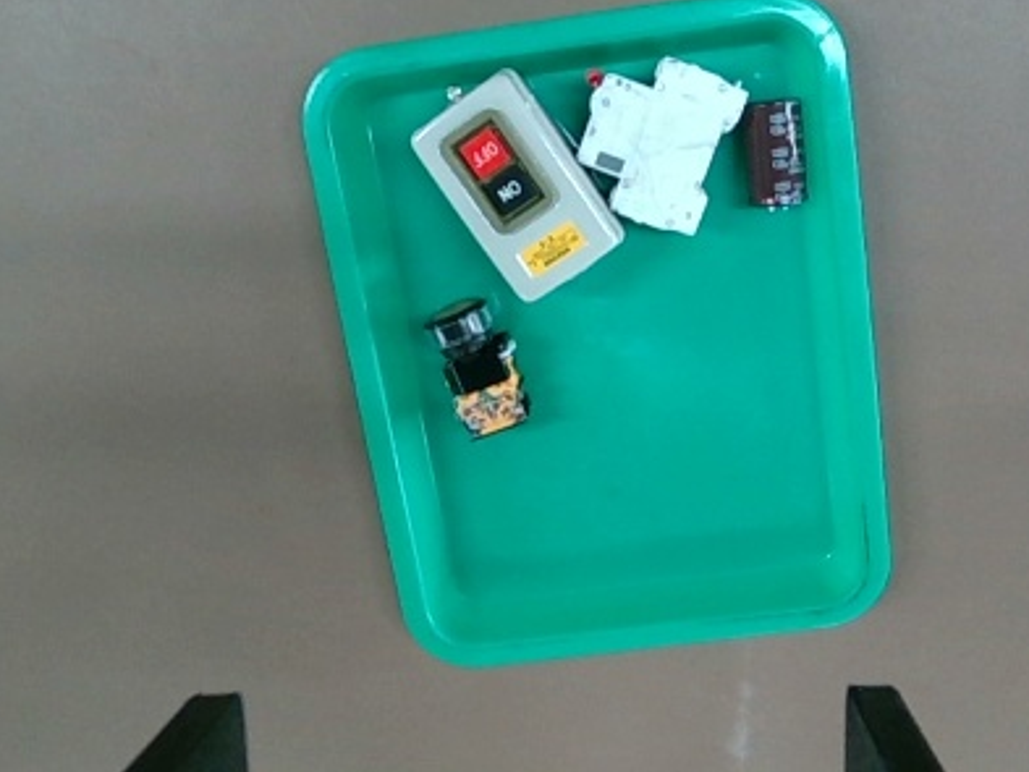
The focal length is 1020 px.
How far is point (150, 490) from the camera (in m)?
0.567
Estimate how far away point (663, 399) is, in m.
0.545
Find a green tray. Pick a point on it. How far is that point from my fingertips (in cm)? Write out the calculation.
Where the fingertips would meet: at (551, 708), depth ≈ 16.4 cm
Green tray: at (687, 490), depth ≈ 55.6 cm
Forward = object depth − fingertip depth = 55.6 − 16.4 = 39.2 cm
Right of the fingertips ≈ 5.0 cm
Down from the fingertips ≈ 2.8 cm
Straight-line distance = √(forward² + right² + down²) = √(39.2² + 5.0² + 2.8²) = 39.6 cm
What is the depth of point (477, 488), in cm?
55.8
